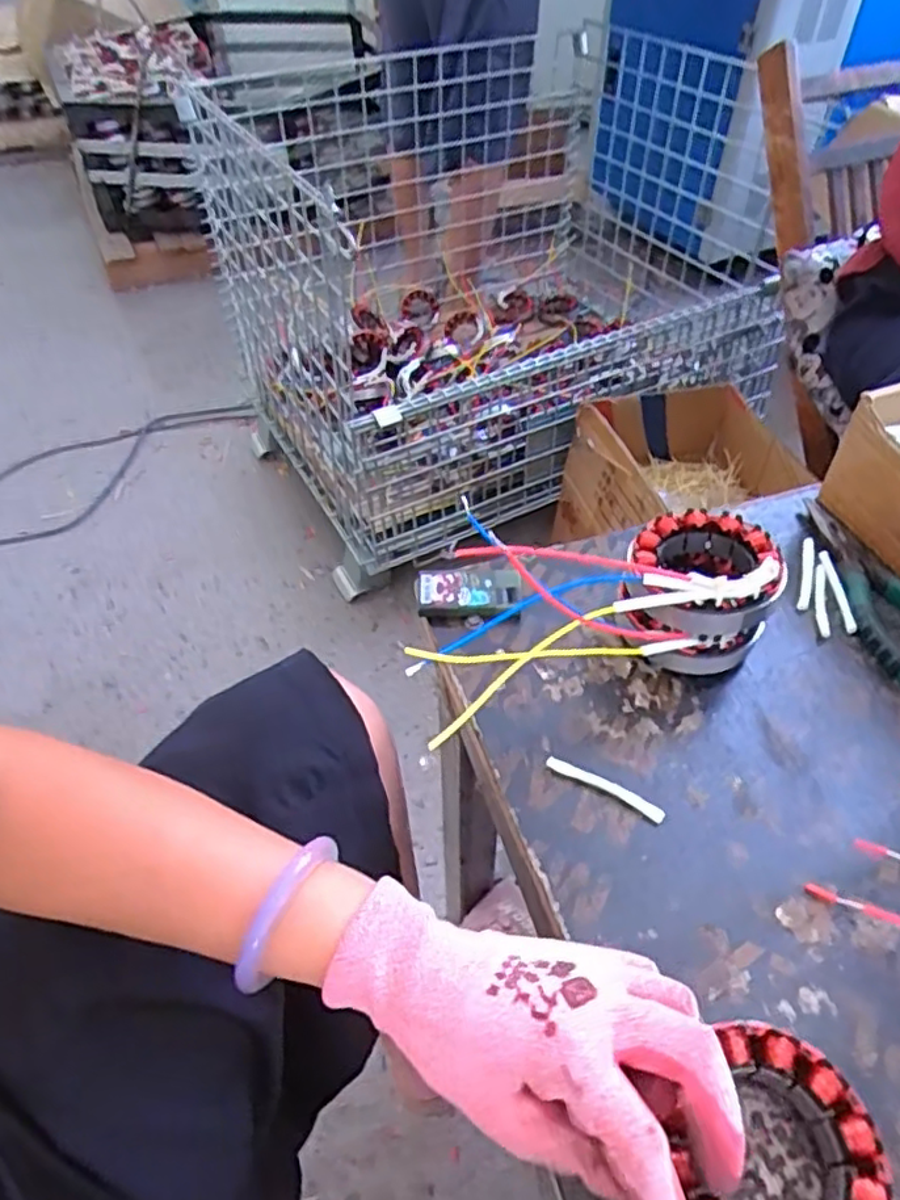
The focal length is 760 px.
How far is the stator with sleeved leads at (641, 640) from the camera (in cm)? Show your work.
Opposite edges: (403, 653), (746, 521)
Real size ≈ 21.0 cm
Size in the image = √((746 - 403)² + (653 - 521)²) = 368 px
Depth = focal length × real size / size in the image = 760 × 21.0 / 368 = 43.4 cm
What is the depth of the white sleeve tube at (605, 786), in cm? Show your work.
Opposite edges: (547, 759), (665, 818)
Real size ≈ 7.2 cm
Size in the image = √((665 - 547)² + (818 - 759)²) = 132 px
Depth = focal length × real size / size in the image = 760 × 7.2 / 132 = 41.5 cm
